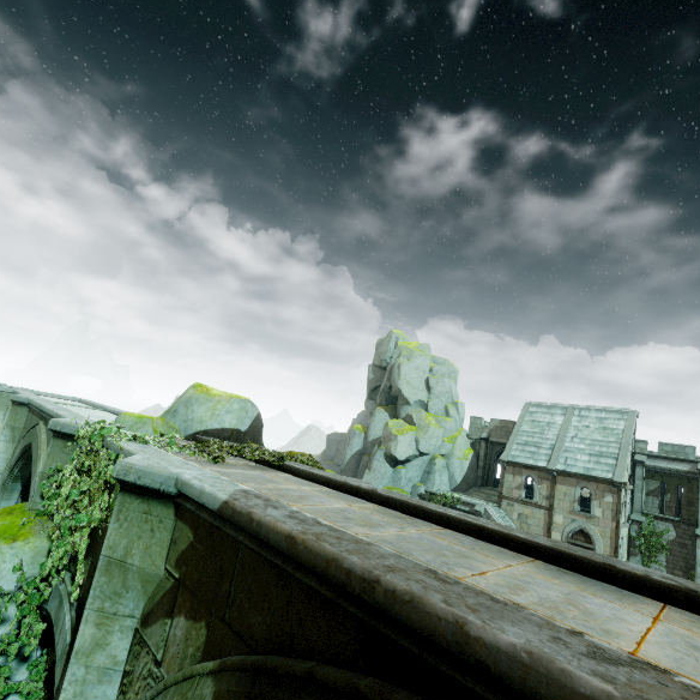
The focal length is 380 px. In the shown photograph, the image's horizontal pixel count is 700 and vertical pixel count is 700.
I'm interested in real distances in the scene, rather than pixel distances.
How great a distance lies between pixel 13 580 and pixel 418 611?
27.0ft

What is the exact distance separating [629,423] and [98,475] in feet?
119

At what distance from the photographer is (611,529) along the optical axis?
2721cm

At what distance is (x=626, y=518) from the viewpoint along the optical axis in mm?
29180

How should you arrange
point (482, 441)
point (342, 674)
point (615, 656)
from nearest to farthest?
point (615, 656), point (342, 674), point (482, 441)

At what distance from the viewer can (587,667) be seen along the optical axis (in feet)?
5.98

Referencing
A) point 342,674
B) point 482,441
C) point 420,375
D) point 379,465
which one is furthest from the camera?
point 420,375

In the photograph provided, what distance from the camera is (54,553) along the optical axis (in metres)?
6.77

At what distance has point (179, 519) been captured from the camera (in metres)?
4.67

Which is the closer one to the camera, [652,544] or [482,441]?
[652,544]

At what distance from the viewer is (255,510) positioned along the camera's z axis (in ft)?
11.9

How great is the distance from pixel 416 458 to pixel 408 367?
10.5 m

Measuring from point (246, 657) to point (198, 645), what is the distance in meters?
0.93

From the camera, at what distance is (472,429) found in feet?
135

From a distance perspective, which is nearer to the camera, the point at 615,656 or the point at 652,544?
the point at 615,656

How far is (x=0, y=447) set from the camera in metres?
14.5

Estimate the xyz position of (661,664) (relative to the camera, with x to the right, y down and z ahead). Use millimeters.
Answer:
(2094, 2130, 2572)

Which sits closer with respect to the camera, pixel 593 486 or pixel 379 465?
pixel 593 486

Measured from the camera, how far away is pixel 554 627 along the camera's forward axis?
2.23 meters

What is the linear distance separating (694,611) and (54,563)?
9334mm

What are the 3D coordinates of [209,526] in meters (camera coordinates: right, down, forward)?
(-1.58, 1.99, 4.19)

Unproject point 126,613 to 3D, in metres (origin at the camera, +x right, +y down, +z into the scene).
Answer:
(-2.80, 3.31, 4.63)

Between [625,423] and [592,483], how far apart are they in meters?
6.15
